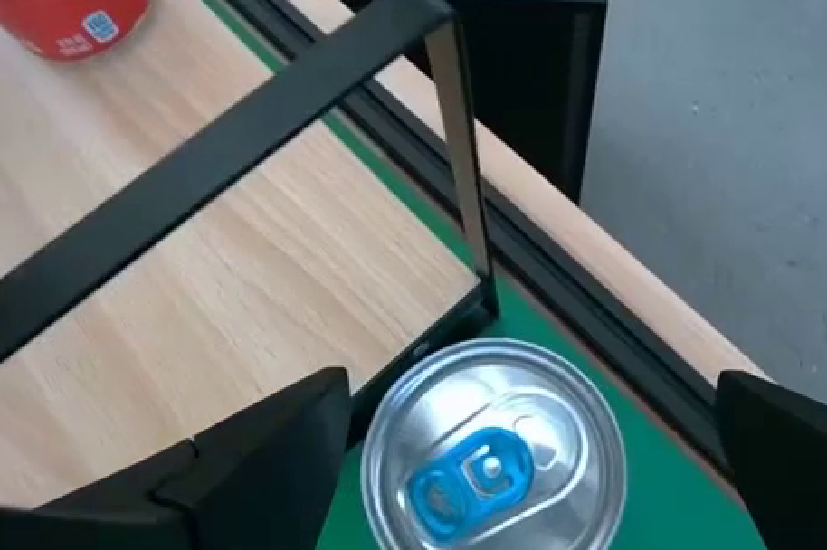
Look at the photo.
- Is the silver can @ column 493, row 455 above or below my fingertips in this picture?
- Below.
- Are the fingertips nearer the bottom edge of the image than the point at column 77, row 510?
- No.
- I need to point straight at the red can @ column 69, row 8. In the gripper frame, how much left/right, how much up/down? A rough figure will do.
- 7 inches to the left and 3 inches up.
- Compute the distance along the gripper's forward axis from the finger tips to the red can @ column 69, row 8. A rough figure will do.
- About 7 inches.
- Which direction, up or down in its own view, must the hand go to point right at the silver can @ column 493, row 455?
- Down.
